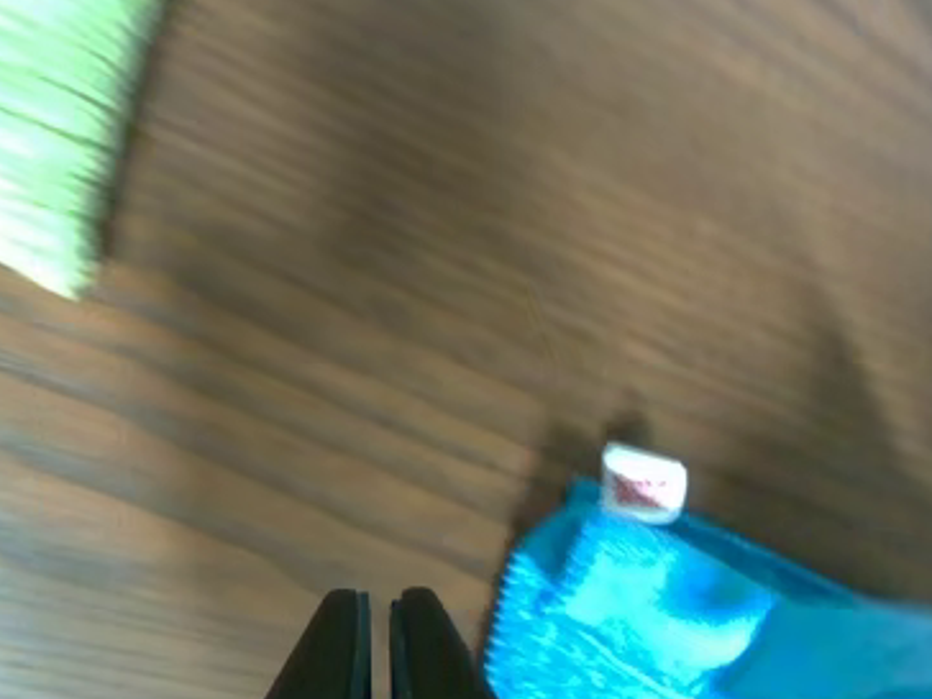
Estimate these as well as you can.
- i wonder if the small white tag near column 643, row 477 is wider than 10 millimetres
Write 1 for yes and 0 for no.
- 1
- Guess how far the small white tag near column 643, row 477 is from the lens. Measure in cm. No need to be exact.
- 21 centimetres
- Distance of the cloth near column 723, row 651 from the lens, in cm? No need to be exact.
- 18 centimetres
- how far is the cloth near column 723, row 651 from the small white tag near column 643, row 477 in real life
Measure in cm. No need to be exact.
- 4 centimetres
